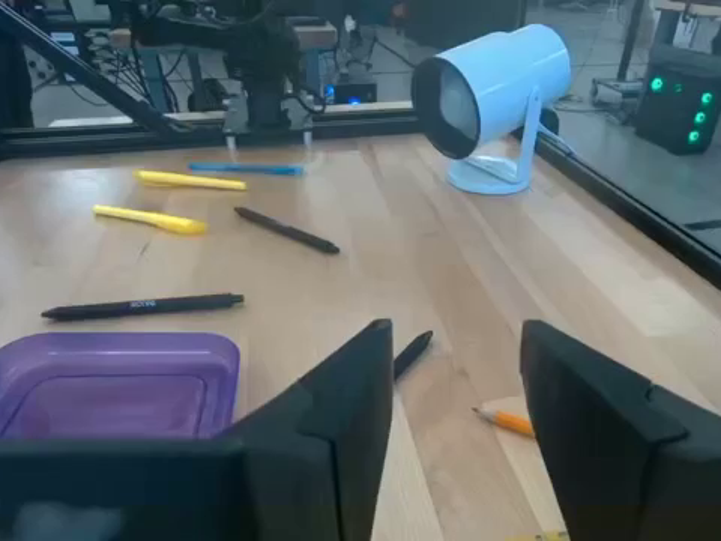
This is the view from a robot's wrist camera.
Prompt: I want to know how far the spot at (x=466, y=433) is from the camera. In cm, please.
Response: It's 27.9 cm away.

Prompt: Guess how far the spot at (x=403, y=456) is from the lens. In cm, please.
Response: That's 26.8 cm.

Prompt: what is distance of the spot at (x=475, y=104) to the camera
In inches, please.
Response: It's about 18.8 in away.

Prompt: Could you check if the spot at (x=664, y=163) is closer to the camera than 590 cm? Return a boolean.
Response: true

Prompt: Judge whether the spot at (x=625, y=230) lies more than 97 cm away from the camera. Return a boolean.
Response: false

